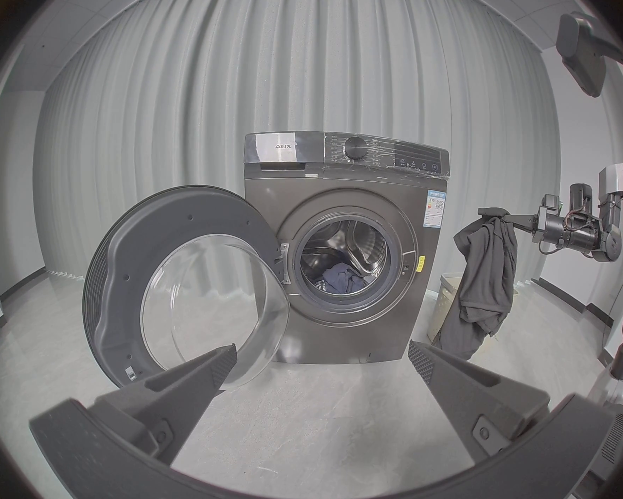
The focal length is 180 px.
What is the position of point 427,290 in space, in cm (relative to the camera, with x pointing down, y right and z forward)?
(30.7, 87.9, 121.1)

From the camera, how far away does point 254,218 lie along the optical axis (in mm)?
386

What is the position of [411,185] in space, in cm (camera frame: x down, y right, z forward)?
(-18.2, 27.8, 45.4)

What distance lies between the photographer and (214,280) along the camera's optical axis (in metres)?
0.32

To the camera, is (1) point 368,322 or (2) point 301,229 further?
(1) point 368,322

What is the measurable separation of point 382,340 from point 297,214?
566 mm

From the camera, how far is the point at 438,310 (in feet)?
2.42

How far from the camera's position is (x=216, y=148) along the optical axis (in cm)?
89.7

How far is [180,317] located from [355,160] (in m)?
0.51

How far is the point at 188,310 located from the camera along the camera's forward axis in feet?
0.91

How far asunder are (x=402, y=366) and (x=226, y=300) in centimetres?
76.9

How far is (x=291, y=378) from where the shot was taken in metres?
0.64

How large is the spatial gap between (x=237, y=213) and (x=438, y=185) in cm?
54.0

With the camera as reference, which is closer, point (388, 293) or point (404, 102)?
point (388, 293)

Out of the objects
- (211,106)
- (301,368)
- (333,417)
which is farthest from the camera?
(211,106)

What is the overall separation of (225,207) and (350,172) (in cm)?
31.9

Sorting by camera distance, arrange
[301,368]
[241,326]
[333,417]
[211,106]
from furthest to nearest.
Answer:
1. [211,106]
2. [301,368]
3. [333,417]
4. [241,326]

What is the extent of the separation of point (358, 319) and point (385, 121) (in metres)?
1.00

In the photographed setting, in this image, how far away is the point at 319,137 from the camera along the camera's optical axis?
16.97 inches

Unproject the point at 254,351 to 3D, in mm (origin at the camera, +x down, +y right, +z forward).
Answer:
(243, -139, 394)

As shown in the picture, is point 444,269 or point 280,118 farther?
point 444,269

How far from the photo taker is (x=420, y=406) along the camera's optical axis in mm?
470

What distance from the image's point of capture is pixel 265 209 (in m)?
0.50
